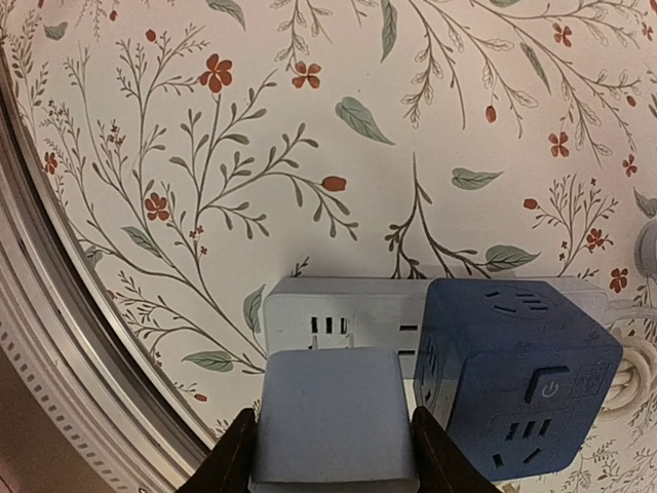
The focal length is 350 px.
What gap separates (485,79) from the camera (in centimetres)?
14.6

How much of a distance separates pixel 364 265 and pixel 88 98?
18.8cm

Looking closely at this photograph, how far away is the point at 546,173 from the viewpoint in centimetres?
15.3

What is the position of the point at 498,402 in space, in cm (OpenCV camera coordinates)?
(4.9, 4.6, 8.8)

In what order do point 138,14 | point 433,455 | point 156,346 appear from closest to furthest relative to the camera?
1. point 433,455
2. point 138,14
3. point 156,346

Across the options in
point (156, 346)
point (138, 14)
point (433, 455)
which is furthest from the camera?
point (156, 346)

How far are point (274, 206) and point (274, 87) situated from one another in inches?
2.29

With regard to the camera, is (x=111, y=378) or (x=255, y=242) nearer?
(x=255, y=242)

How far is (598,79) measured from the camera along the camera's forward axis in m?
0.138

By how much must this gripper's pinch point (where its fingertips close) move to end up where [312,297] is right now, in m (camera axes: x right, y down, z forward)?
(-0.009, -0.030, 0.056)

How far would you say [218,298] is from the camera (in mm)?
181

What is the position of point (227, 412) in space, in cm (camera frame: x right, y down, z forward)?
(-6.5, 10.6, 19.9)

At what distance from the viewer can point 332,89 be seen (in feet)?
0.505

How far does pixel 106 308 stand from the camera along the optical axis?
0.633 ft

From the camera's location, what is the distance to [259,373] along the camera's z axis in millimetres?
190

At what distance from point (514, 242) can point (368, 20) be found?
13.3cm

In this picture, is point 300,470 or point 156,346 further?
point 156,346

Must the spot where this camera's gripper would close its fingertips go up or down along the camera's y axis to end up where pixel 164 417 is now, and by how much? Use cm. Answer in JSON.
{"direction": "down", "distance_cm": 7.6}

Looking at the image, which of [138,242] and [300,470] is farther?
[138,242]

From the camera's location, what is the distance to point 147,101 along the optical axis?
0.160 m

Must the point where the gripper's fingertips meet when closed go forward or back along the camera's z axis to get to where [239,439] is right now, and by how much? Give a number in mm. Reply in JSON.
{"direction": "back", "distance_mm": 19}

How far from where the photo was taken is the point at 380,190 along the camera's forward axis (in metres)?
0.163

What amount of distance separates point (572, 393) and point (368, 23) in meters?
0.175

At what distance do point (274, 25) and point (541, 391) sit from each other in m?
0.187

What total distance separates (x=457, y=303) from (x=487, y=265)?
0.202 feet

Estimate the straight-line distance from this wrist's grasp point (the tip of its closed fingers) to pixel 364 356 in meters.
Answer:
0.023

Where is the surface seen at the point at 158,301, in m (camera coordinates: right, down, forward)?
(-0.100, 0.033, 0.185)
